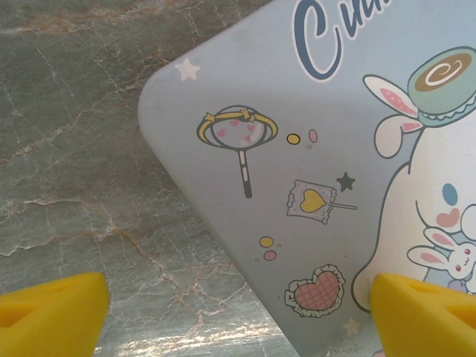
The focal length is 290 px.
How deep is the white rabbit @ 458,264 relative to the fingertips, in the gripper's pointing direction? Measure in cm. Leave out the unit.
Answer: 0.7
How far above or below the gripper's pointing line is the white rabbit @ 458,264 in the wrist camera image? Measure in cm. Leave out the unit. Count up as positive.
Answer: 0.4
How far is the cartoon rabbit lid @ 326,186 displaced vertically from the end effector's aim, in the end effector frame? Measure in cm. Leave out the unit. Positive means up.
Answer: 3.1
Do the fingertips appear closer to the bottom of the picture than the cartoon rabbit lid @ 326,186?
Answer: yes
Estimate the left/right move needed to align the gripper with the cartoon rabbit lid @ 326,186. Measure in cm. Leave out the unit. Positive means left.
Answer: -2.7
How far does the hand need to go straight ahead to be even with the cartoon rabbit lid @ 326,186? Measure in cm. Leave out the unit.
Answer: 1.1
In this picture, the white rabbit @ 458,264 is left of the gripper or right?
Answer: right
